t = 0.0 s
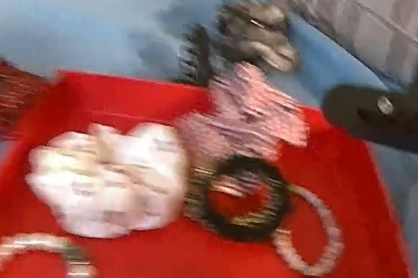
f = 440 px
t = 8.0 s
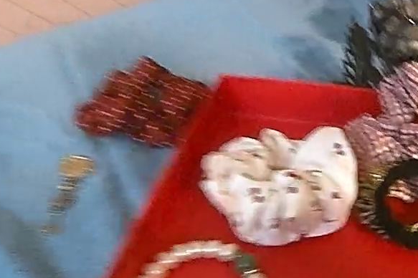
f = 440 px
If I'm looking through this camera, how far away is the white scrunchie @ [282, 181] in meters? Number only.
0.225
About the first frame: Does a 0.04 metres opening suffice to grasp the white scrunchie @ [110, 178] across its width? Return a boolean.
False
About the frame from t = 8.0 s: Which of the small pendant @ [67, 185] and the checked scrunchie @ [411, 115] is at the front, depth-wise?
checked scrunchie
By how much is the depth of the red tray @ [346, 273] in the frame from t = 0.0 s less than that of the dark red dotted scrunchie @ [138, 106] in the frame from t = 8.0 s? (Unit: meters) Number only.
0.064
